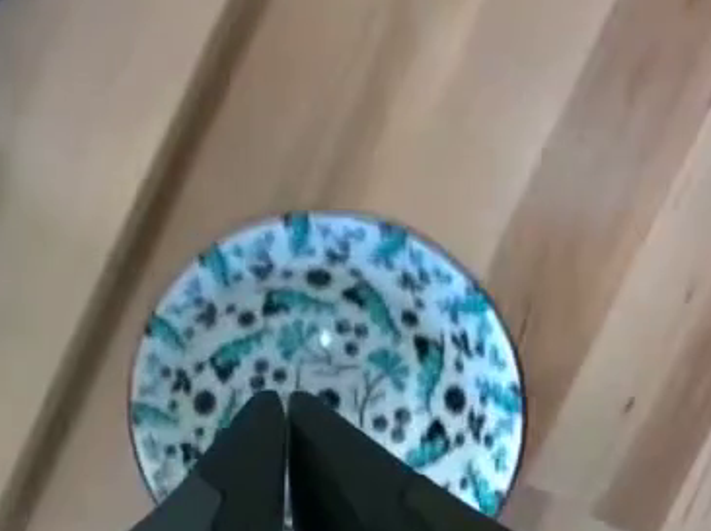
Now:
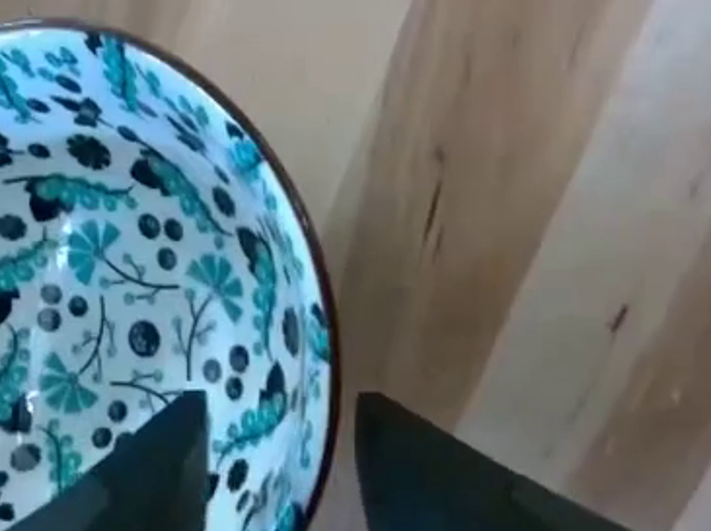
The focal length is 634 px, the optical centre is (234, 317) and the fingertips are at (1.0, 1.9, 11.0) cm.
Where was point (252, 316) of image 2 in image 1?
[415, 389]
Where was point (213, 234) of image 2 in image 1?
[392, 336]
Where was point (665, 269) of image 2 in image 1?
[652, 379]
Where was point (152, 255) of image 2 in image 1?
[341, 345]
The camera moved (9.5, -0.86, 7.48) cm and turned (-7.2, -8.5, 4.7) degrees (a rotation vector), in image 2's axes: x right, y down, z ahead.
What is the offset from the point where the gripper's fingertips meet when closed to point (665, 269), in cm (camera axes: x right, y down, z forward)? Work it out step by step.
Same point in image 1: (652, 379)
Lens distortion: small
Without the rotation = (652, 379) rotated by (7.2, 8.5, -4.7) degrees = (803, 259)
Shift in x = 803 - 665 = 138 px
Pixels from centre = 803 - 234 = 569 px
Depth = (focal length * move right - pixels from centre * move ahead) / shift = (634 * 9.5 - 569 * 7.48) / 138 = (6023 - 4256.12) / 138 = 1766.88 / 138 = 12.8 cm
Right of the camera = (x - centre x) * depth / focal length = (665 - 234) * 12.8 / 634 = 8.7 cm
Down from the camera = (y - centre y) * depth / focal length = (269 - 317) * 12.8 / 634 = -1.0 cm
Offset = (right, down, depth) - fingertips = (8.7, -1.0, 12.8) - (1.0, 1.9, 11.0) = (7.7, -2.9, 1.8) cm
Between the fingers? no
